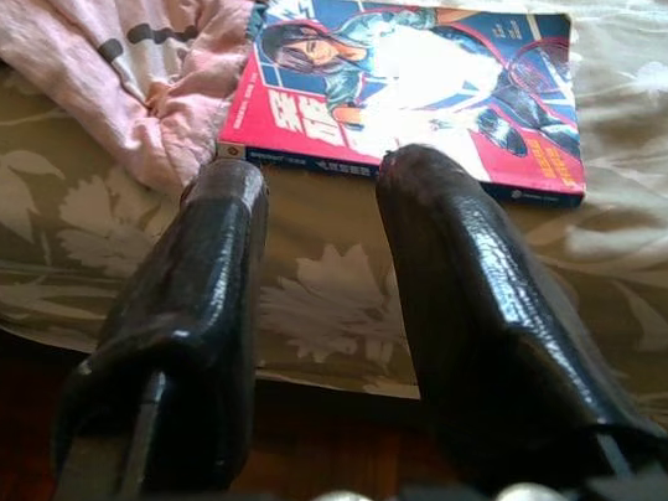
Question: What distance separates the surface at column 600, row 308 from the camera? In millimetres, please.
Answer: 305 millimetres.

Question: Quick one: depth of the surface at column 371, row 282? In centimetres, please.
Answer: The camera is 30.3 centimetres from the surface at column 371, row 282.

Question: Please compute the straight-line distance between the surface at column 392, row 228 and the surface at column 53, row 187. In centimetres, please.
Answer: Estimated: 28.6 centimetres.

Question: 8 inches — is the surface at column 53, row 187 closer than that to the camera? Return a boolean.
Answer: False

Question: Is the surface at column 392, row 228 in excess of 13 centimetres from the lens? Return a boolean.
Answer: False

